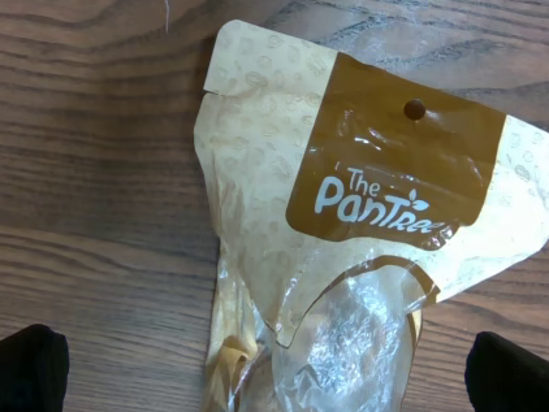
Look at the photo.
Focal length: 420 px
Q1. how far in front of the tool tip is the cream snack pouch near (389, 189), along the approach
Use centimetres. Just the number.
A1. 6.4

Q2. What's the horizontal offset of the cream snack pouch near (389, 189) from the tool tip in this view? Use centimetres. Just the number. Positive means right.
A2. 4.5

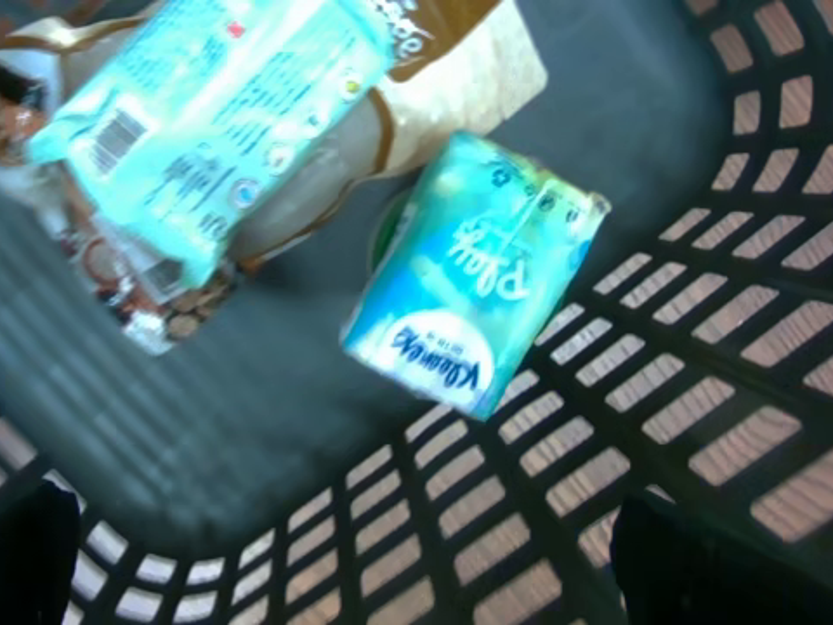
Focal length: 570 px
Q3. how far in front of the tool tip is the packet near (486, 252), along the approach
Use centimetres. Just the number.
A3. 8.2

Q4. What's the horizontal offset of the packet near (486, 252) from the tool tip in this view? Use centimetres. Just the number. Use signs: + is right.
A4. 4.3

